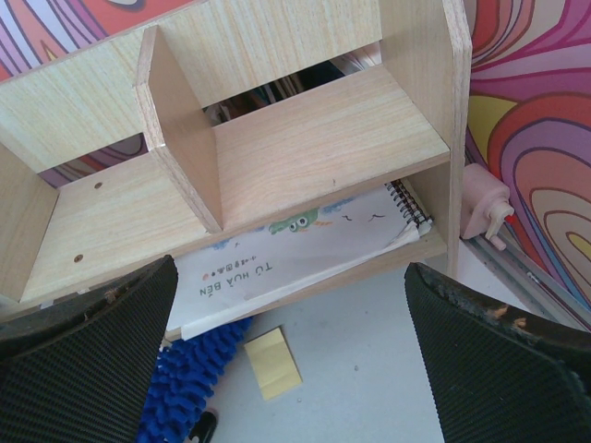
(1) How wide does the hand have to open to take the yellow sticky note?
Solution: Roughly 51 mm.
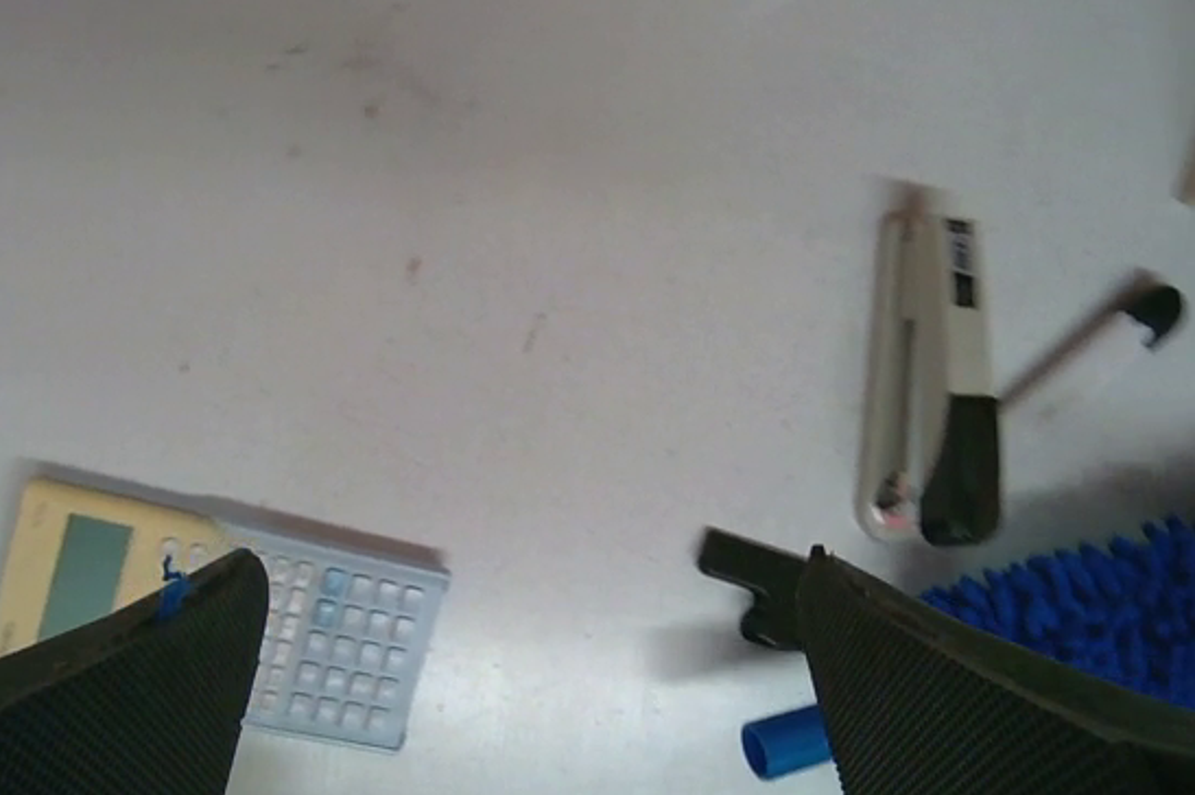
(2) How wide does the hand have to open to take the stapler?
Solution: Roughly 53 mm.
